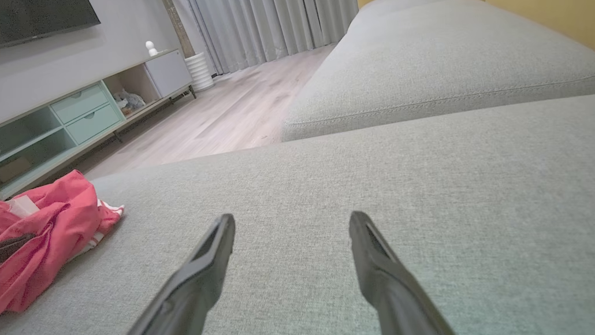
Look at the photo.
1. nearer the camera? pixel (171,107) or the TV stand at (62,123)
Answer in a sentence.
Of pixel (171,107) and the TV stand at (62,123), the one in front from the camera's view is the TV stand at (62,123).
2. Quick one: depth of the garment at (39,240)? Answer in a sentence.
The garment at (39,240) has a depth from the camera of 0.24 meters.
3. I'd like to know which is nearer the camera: pixel (376,277) or pixel (294,51). Answer in a sentence.
Between pixel (376,277) and pixel (294,51), the lens is nearest to pixel (376,277).
4. Need to know the nearer one: pixel (42,155) or pixel (225,315). Answer in a sentence.
In the comparison between pixel (42,155) and pixel (225,315), the closer to the camera is pixel (225,315).
5. From the viewpoint of this shot, is pixel (10,75) under 0.8 meters away?
No
6. please estimate depth for pixel (500,73)
Tell me briefly.
The image puts pixel (500,73) at a depth of 0.45 meters.
